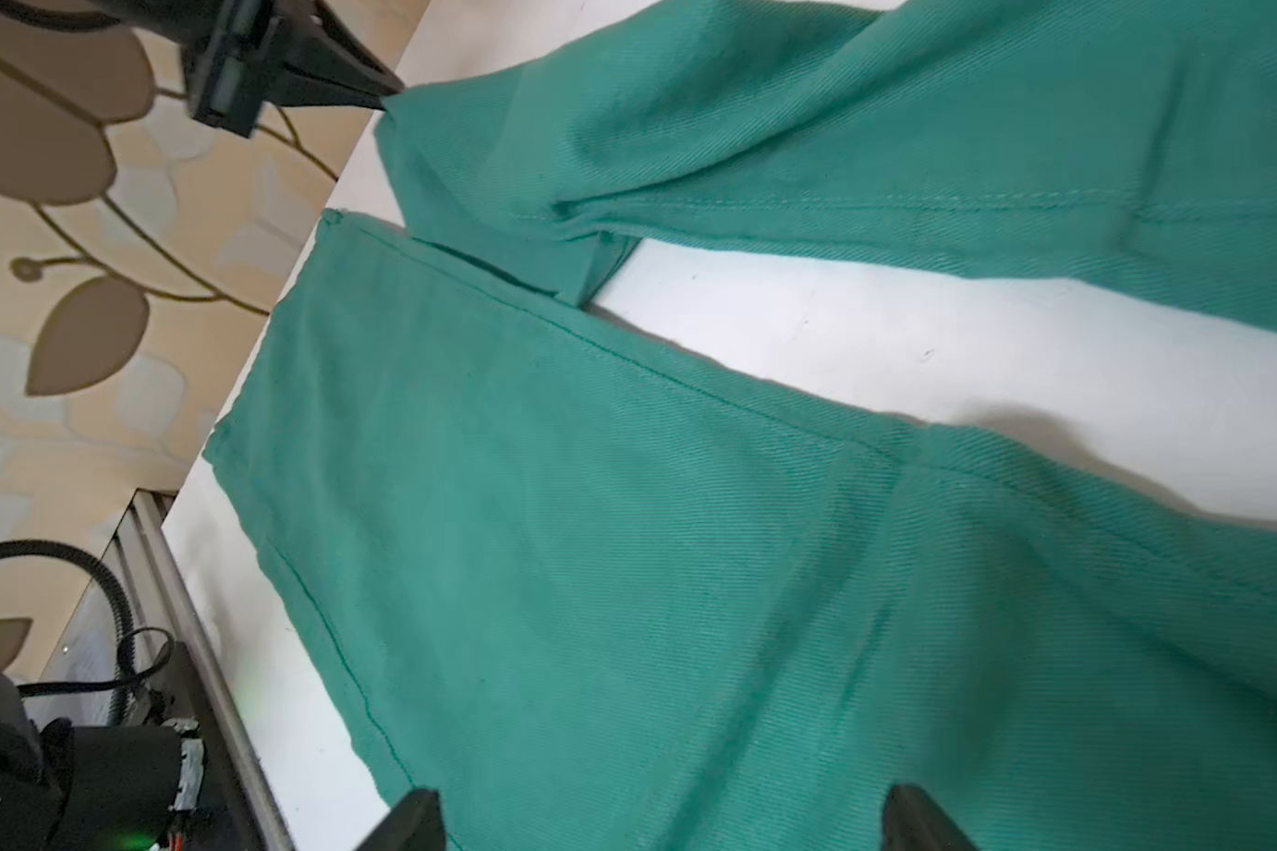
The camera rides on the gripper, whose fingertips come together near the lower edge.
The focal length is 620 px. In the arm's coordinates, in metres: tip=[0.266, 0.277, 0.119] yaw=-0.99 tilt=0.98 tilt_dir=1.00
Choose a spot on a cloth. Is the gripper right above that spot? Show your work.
Cloth: pixel (673, 602)
Going straight down, the gripper lands at: (838, 790)
Offset right in the image ≈ -0.052 m
Offset up in the image ≈ 0.056 m
Image right, in the arm's axes = (cos(yaw), sin(yaw)) = (cos(-0.99), sin(-0.99)) = (0.549, -0.836)
Image up, in the arm's axes = (-sin(yaw), cos(yaw)) = (0.836, 0.549)
Move = offset right · image right + offset up · image up = -0.052 · (0.549, -0.836) + 0.056 · (0.836, 0.549) = (0.018, 0.074) m
Target = tip + move = (0.266, 0.277) + (0.018, 0.074) = (0.284, 0.351) m
Distance to move = √(0.018² + 0.074²) = 0.076 m
Lined up (within 0.02 m)? 0.076 ≥ 0.02, so no
